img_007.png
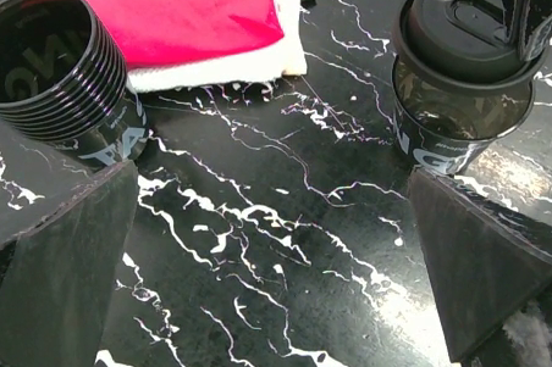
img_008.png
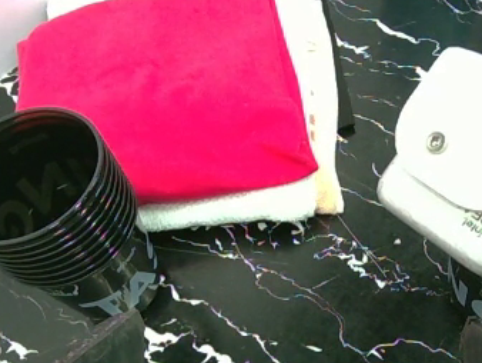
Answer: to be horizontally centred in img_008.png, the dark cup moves right.
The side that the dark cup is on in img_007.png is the left.
